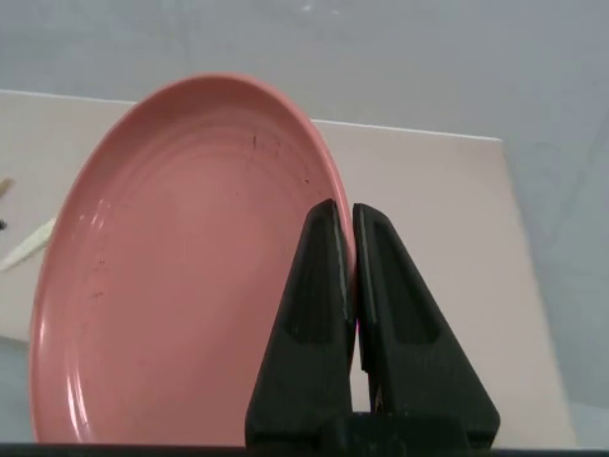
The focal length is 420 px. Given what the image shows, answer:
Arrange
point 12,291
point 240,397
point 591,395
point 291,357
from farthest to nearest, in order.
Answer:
point 591,395
point 12,291
point 240,397
point 291,357

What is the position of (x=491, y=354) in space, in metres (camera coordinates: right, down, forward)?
(0.197, 0.133, 0.430)

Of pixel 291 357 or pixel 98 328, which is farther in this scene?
pixel 98 328

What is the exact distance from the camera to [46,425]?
0.172 metres

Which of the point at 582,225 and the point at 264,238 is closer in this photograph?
the point at 264,238

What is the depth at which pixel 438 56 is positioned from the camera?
0.681 metres

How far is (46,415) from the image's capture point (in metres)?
0.174

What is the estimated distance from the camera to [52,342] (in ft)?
0.614

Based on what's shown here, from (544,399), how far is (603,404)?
0.958m

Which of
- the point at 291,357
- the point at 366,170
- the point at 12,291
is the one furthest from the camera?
the point at 366,170

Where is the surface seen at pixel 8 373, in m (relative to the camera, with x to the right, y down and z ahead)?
(-0.315, 0.155, 0.450)

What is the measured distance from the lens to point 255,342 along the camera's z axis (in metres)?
0.144

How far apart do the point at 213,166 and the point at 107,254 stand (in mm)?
68

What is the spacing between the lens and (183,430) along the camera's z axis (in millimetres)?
151

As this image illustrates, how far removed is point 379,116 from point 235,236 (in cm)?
67.5

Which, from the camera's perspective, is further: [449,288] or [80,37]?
[80,37]

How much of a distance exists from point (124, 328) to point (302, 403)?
13.5 cm

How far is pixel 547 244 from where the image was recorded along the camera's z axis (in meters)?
0.838

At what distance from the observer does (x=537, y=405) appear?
1.271 ft

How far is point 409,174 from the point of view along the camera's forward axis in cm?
68.1

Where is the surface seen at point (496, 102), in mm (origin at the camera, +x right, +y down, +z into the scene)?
(330, -216, 698)

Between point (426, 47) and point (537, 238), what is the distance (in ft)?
1.449

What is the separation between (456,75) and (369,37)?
159mm
